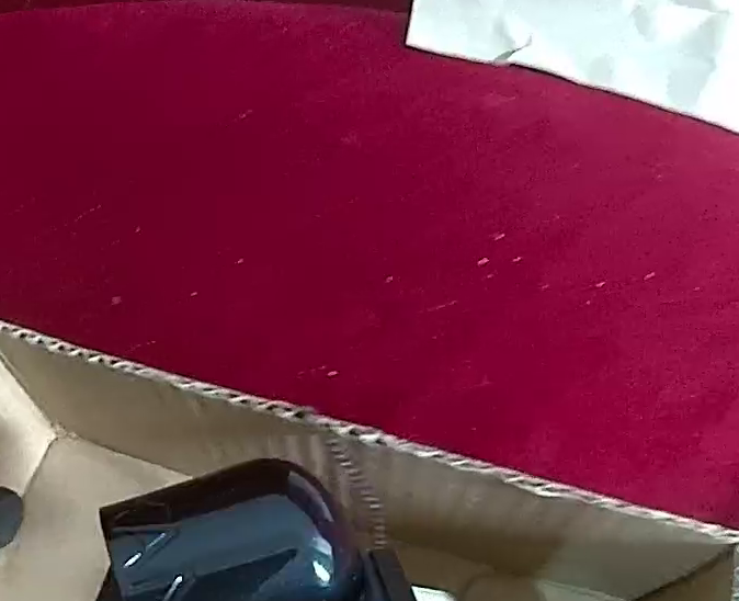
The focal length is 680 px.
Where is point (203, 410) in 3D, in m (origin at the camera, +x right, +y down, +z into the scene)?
(-0.040, 0.027, 0.160)

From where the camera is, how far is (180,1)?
400 millimetres

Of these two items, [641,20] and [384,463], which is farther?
[641,20]

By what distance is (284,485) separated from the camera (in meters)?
0.106

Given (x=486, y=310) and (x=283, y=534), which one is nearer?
(x=283, y=534)

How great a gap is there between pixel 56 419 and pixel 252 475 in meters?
0.128

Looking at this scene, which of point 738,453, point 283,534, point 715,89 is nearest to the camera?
point 283,534

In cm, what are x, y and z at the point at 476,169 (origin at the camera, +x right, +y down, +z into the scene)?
(4.8, -5.8, 29.2)

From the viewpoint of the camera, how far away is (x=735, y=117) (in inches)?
12.63

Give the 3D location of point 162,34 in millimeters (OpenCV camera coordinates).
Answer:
(-117, -163, 370)

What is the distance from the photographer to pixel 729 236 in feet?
0.898

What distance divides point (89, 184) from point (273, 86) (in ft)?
0.345

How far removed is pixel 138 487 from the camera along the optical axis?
0.670 ft

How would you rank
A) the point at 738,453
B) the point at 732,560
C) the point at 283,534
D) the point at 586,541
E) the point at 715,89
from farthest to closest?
the point at 715,89 > the point at 738,453 > the point at 586,541 > the point at 732,560 > the point at 283,534

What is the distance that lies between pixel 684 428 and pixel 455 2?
0.245 m

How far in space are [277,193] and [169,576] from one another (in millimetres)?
211

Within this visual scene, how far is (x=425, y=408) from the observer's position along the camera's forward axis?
0.226 metres

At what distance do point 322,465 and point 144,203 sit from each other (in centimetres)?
16.8

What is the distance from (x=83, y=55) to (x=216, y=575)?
36.0 cm

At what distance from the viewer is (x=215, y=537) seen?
3.80 inches

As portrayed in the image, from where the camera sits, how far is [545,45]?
338 mm

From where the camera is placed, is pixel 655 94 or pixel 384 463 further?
pixel 655 94

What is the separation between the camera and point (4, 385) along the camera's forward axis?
18.1 centimetres
